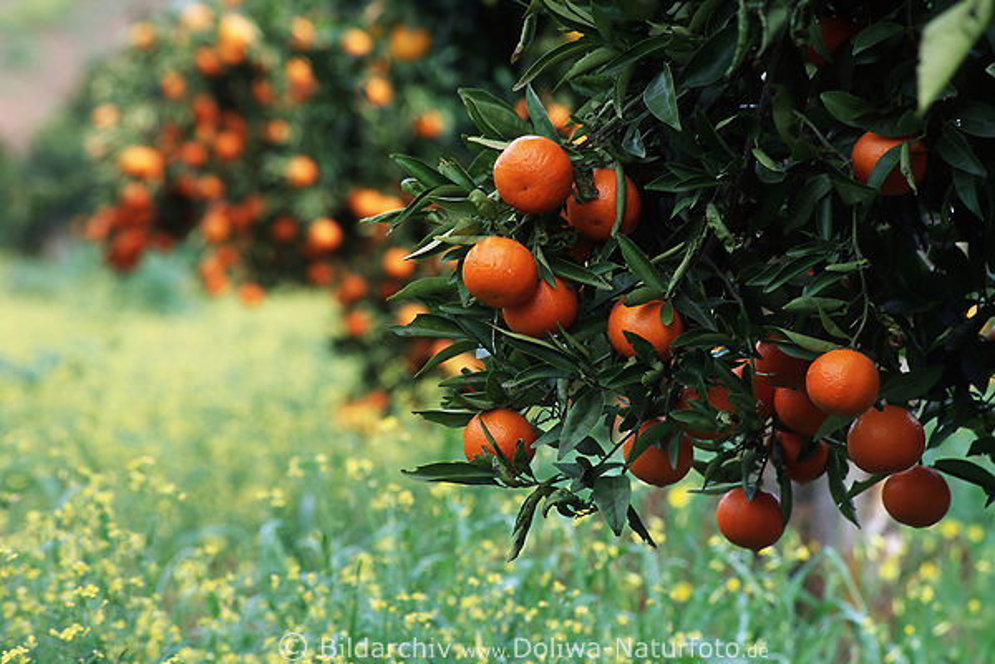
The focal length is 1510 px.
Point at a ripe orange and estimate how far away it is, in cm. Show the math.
Position in the image: (533, 175)
Edge pixels: (498, 156), (569, 195)
Size in pixels = sqrt((569 - 498)**2 + (195 - 156)**2) = 81 px
Real size ~ 6.4 cm
Distance = focal length * real size / size in pixels = 1510 * 6.4 / 81 = 119.3 cm
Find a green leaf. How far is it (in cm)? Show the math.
Position in the image: (453, 473)
Edge pixels: (402, 470), (493, 475)
Size in pixels = sqrt((493 - 402)**2 + (475 - 470)**2) = 91 px
Real size ~ 7.9 cm
Distance = focal length * real size / size in pixels = 1510 * 7.9 / 91 = 131.1 cm
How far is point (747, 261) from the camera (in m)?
1.276
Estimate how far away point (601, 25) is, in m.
1.214
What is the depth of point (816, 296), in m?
1.228
